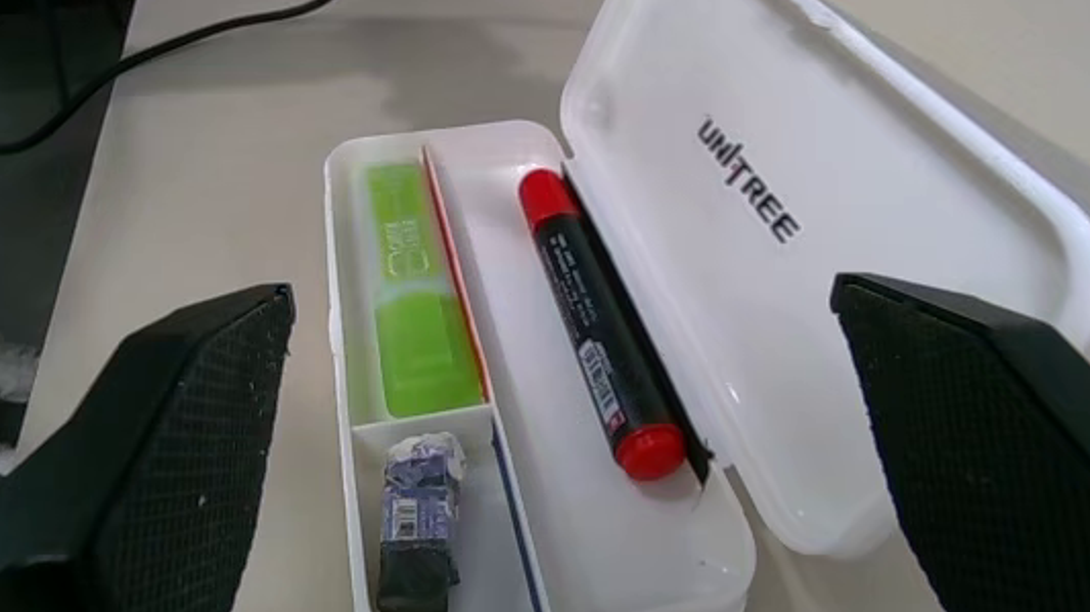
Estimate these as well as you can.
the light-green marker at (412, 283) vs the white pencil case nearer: The white pencil case
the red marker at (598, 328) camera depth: 9 inches
